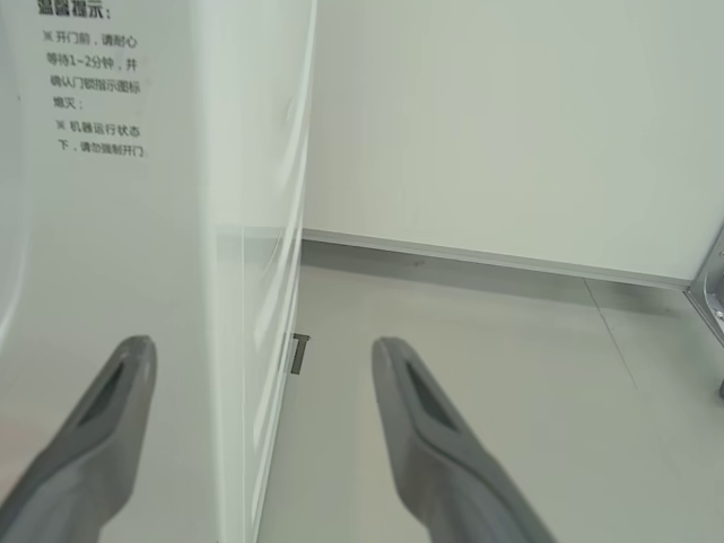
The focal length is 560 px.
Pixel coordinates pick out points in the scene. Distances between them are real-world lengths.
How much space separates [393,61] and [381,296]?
325 mm

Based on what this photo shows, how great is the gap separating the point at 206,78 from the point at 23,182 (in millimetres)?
72

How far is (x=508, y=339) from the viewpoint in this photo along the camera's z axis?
0.81 meters

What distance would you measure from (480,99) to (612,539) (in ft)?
1.60

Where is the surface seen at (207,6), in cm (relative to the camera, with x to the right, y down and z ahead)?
(-4.1, -7.1, 14.7)

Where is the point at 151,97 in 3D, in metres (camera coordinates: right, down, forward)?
(-0.060, -0.050, 0.153)

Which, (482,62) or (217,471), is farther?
(482,62)

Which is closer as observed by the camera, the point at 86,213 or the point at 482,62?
the point at 86,213

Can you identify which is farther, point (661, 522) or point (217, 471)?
point (661, 522)

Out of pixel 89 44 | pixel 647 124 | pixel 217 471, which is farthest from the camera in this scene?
pixel 647 124

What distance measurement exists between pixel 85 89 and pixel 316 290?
2.280ft

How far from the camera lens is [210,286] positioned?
0.629 ft

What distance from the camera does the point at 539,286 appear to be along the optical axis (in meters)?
0.94

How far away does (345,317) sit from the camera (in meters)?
0.80

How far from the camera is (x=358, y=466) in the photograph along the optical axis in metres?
0.58

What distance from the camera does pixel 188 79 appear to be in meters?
0.15

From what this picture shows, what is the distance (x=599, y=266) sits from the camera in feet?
2.78

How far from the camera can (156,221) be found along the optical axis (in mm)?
175

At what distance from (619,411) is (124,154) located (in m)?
0.70

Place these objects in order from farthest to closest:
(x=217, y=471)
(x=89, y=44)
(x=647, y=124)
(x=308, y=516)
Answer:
(x=647, y=124), (x=308, y=516), (x=217, y=471), (x=89, y=44)

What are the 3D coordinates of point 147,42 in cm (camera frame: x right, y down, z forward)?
(-5.8, -6.3, 14.5)

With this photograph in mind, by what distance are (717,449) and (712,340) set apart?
226mm

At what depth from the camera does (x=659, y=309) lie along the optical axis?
36.33 inches
